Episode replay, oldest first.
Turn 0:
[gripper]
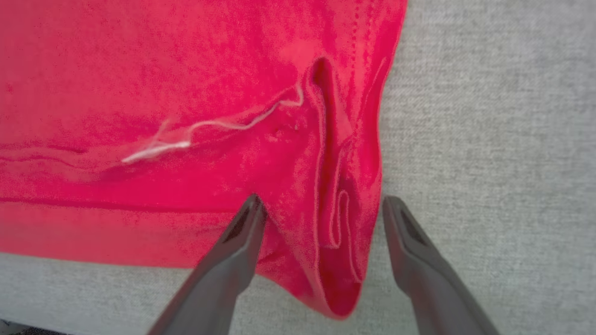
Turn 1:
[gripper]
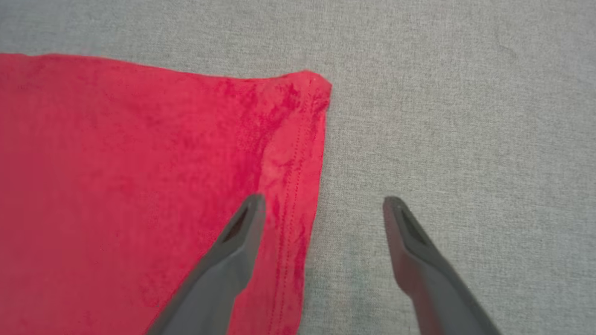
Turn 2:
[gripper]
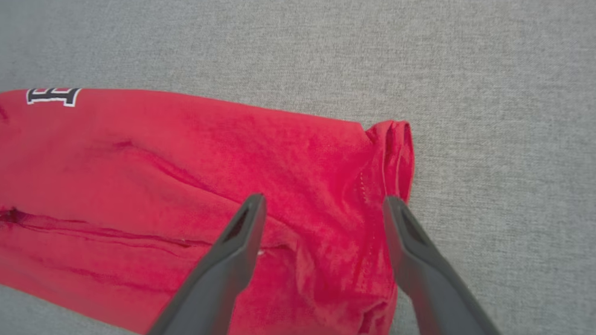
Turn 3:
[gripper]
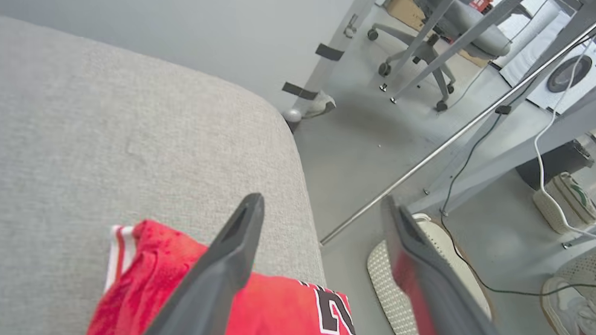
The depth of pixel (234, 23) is 478 millimetres.
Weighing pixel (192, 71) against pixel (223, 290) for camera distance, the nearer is pixel (223, 290).
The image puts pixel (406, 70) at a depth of 2051 millimetres.
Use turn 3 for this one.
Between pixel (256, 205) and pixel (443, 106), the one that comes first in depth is pixel (256, 205).
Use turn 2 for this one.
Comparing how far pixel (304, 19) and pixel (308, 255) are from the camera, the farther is pixel (304, 19).
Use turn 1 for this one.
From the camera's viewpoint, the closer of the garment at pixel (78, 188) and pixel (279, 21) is the garment at pixel (78, 188).
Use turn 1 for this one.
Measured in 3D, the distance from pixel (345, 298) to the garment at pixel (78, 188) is 181 millimetres.
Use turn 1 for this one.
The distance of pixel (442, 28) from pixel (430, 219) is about 149 millimetres.
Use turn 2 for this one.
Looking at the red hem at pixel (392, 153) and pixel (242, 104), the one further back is pixel (242, 104).
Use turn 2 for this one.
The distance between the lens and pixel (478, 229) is 134 millimetres.
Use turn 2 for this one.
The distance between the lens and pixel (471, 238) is 134 millimetres.
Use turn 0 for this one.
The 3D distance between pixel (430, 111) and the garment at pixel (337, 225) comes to 51 millimetres.
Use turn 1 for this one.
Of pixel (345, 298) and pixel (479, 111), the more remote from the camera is pixel (479, 111).
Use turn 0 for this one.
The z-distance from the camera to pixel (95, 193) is 128 millimetres.
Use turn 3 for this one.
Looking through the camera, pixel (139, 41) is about 486 millimetres away.
